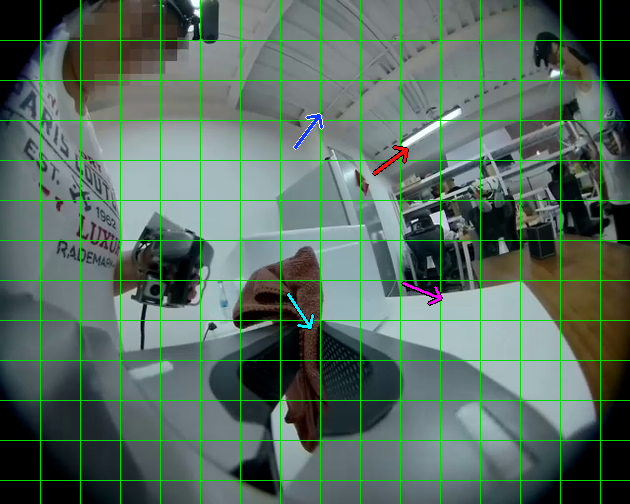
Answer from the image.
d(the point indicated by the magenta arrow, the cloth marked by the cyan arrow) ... 46 cm
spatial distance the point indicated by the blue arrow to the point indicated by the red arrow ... 231 cm
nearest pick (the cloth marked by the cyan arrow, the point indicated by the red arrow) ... The cloth marked by the cyan arrow
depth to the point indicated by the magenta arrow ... 35 cm
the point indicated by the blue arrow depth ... 164 cm
